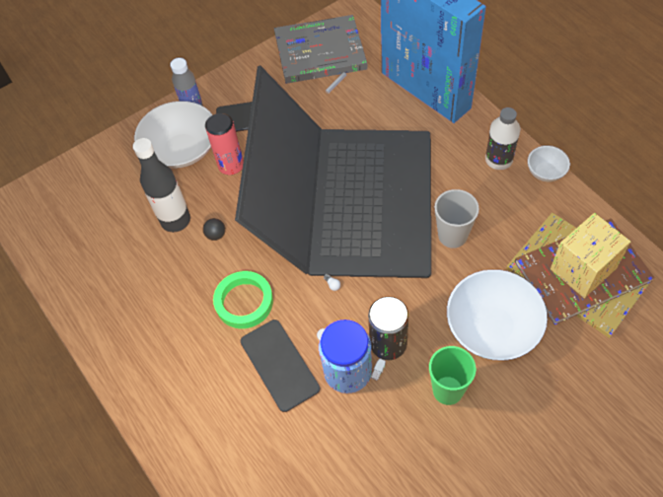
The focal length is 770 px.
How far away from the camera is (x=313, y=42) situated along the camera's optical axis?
168.9cm

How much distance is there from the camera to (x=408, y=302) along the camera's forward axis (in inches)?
54.27

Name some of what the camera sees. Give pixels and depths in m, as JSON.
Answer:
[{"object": "can", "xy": [224, 143], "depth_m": 1.456}, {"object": "cup", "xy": [455, 213], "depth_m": 1.427}, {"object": "bottle", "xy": [161, 188], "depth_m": 1.366}]

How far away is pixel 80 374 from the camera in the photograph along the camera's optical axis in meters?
2.364

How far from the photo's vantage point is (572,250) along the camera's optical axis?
127.1 cm

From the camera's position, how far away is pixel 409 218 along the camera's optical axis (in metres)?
1.454

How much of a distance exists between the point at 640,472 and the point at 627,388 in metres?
0.142

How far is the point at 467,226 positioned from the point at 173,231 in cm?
55.9

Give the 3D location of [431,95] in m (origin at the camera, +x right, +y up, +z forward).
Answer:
(0.207, 0.317, 1.571)

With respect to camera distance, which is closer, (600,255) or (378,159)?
(600,255)

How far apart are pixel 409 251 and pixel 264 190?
0.958ft

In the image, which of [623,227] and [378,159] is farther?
[378,159]

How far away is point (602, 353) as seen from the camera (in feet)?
4.278

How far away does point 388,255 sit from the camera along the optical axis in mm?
1416

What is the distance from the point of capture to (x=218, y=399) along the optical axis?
1.310 meters

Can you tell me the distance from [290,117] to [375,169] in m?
0.194

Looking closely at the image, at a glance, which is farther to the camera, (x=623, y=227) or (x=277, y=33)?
(x=277, y=33)

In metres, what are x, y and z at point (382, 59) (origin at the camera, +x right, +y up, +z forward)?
(0.108, 0.402, 1.623)
